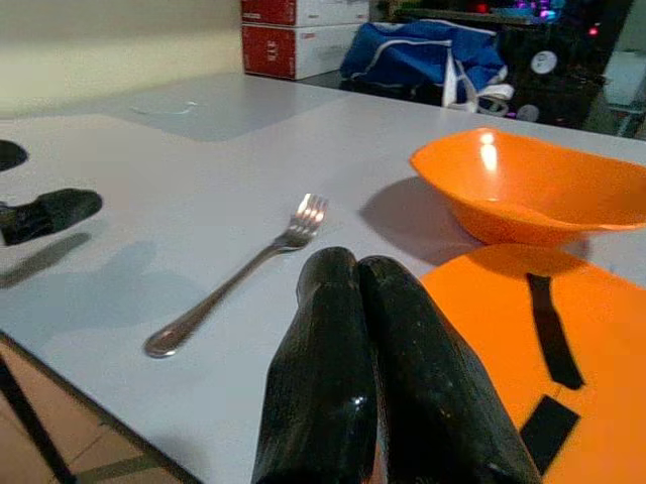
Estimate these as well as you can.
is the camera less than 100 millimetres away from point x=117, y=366 No.
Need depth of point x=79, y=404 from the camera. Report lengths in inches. Approx. 8.0 inches.
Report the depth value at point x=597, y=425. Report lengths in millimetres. Approx. 195 millimetres.
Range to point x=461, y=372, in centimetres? Approx. 6.0 centimetres.
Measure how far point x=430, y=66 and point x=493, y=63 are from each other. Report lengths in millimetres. Approx. 169 millimetres.
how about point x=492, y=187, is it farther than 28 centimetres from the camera Yes.
